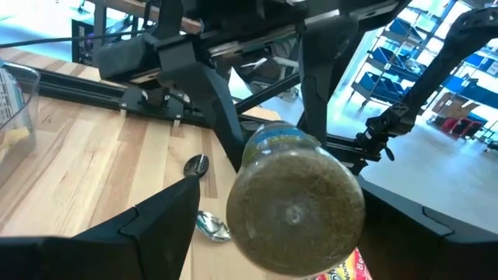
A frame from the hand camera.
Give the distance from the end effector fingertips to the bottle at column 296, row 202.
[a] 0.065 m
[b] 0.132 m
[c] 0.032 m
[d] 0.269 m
c

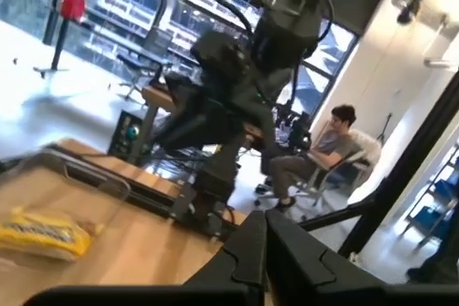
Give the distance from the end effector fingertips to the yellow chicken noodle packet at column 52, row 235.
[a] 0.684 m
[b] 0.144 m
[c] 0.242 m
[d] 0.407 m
d

